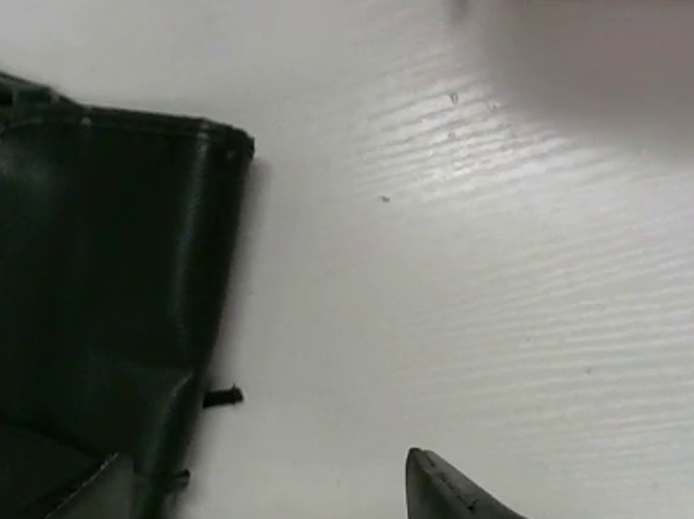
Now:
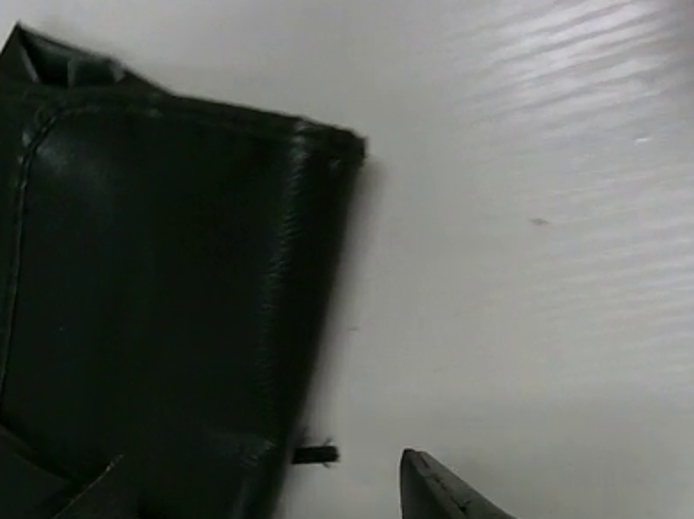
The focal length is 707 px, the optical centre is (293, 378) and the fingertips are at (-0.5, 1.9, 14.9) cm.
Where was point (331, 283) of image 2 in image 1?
[231, 251]
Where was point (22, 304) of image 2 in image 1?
out of view
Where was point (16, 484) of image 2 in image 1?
out of view
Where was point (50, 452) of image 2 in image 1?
out of view
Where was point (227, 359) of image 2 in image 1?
[149, 312]
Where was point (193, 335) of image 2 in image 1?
[120, 295]
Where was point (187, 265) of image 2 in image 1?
[115, 239]
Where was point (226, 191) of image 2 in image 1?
[147, 177]
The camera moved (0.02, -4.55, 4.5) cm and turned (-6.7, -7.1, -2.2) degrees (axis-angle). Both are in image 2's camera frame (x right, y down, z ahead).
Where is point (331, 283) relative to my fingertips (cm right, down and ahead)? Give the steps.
Match in image 1: (231, 251)
Lens distortion: small
Corrected for the turn = (231, 251) rotated by (6.7, 7.1, 2.2) degrees = (325, 163)
Disparity in y = 163 - 283 = -120 px
Pixels from centre = 163 - 378 = -215 px
Depth = (focal length * move down - pixels from centre * move ahead) / disparity = (707 * (-4.55) - (-215) * 4.5) / (-120) = (-3216.85 - (-967.5)) / (-120) = -2249.35 / (-120) = 18.7 cm
Right of the camera = (x - centre x) * depth / focal length = (331 - 293) * 18.7 / 707 = 1.0 cm
Down from the camera = (y - centre y) * depth / focal length = (283 - 378) * 18.7 / 707 = -2.5 cm
From the fingertips = (right, down, depth) - fingertips = (1.0, -2.5, 18.7) - (-0.5, 1.9, 14.9) = (1.5, -4.4, 3.8) cm
Is that point where the fingertips would close? no
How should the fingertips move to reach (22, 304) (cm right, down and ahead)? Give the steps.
Match in image 1: out of view, so can't triangulate
Depth: about 21.7 cm
Right of the camera = (x - centre x) * depth / focal length = (22 - 293) * 21.7 / 707 = -8.3 cm
Down from the camera = (y - centre y) * depth / focal length = (304 - 378) * 21.7 / 707 = -2.3 cm
From the fingertips = (right, down, depth) - fingertips = (-8.3, -2.3, 21.7) - (-0.5, 1.9, 14.9) = (-7.8, -4.2, 6.8) cm
Is that point where the fingertips would close? no
